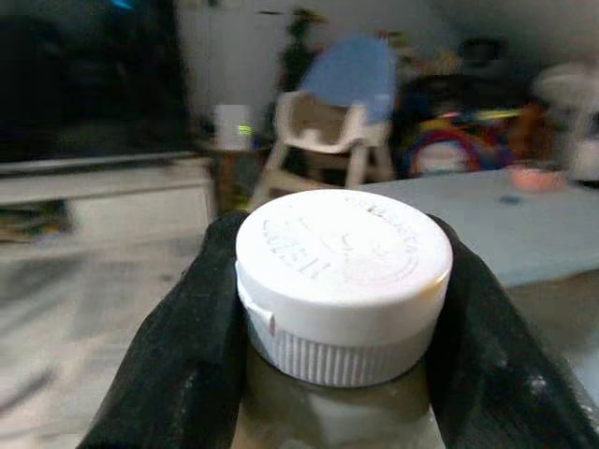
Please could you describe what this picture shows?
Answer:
A container with a white lid is held up close by a dark gripper, with a high chair, a pale table and assorted household items blurred behind it.
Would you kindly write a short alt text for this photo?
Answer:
A white ribbed cap held between dark gripper fingers in a blurry, cluttered room.
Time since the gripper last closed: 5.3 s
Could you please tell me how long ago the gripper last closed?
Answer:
5.3 seconds
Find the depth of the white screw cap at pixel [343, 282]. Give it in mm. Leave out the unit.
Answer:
57
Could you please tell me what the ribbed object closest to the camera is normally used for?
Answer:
Closing a bottle or jar
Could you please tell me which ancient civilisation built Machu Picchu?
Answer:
The Inca
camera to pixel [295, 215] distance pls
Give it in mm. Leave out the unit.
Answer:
67
